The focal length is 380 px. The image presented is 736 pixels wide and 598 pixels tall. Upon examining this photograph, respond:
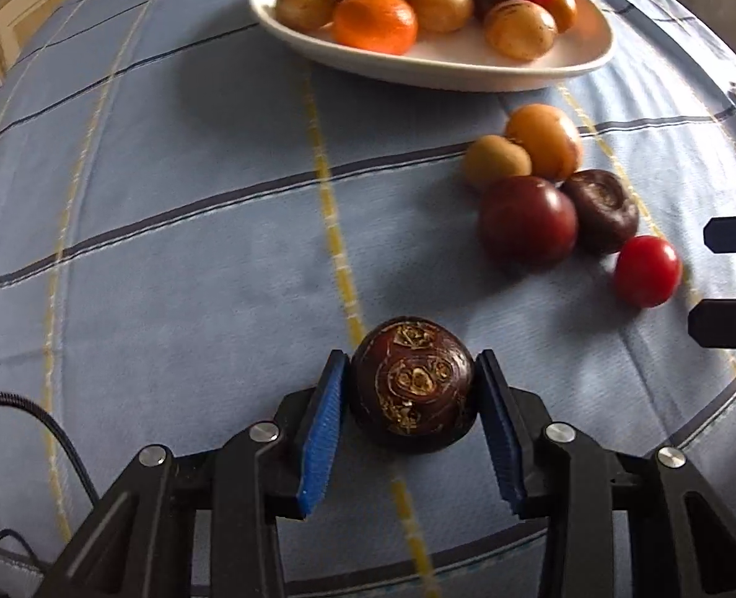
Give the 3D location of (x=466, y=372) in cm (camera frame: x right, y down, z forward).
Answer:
(2.9, 2.2, 10.9)

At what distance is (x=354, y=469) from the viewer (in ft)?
0.40

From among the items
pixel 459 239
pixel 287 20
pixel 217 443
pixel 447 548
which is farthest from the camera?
pixel 287 20

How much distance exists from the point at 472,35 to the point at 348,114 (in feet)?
0.35

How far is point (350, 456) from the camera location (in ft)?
0.41

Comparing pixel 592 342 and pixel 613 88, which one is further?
pixel 613 88

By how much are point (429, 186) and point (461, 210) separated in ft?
0.06

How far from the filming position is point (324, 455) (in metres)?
0.09

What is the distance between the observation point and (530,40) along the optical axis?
169 millimetres

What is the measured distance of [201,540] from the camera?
11.0 centimetres

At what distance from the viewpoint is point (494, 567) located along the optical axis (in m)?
0.10

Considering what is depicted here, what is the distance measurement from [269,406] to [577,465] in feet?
0.34

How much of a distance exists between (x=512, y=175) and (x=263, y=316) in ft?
0.38

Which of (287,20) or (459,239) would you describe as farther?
(287,20)

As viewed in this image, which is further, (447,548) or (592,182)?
(592,182)

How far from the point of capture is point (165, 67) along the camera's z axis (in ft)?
0.69

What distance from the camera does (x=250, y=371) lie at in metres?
0.14

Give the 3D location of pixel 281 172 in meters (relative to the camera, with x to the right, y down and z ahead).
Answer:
(-0.042, -0.059, 0.170)

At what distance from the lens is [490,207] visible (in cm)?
13.2

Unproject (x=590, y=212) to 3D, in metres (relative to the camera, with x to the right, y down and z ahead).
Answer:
(0.092, -0.035, 0.136)

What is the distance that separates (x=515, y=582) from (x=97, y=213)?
0.826 ft

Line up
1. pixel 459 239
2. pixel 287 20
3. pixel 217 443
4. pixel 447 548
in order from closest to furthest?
pixel 447 548 < pixel 217 443 < pixel 459 239 < pixel 287 20

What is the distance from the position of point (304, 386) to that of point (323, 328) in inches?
0.90
